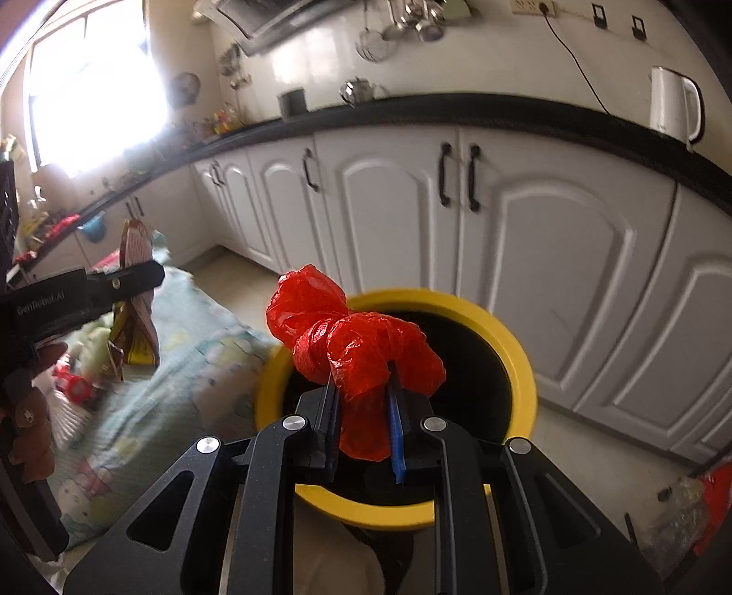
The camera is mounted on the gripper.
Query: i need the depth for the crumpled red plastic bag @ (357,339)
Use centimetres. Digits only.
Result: 11.7
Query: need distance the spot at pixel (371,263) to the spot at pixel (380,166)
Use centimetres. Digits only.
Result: 28.0
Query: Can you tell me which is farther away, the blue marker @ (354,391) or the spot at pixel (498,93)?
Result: Not found
